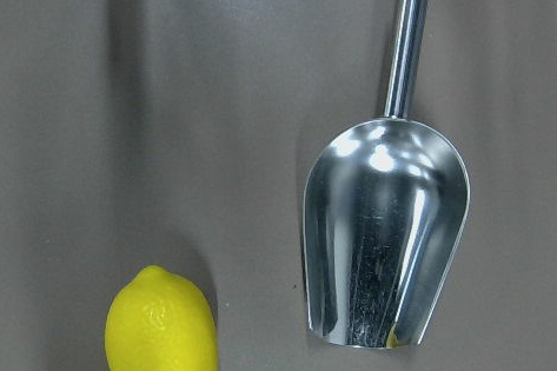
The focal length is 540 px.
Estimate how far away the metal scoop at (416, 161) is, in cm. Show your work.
Real size ≈ 7.9 cm
Edge pixels: (338, 136), (467, 178)
Size in the image = √((467 - 338)² + (178 - 136)²) = 136 px
Depth = focal length · real size / size in the image = 540 · 7.9 / 136 = 31.4 cm
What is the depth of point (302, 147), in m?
0.361
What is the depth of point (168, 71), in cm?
36.4
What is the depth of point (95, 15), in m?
0.365
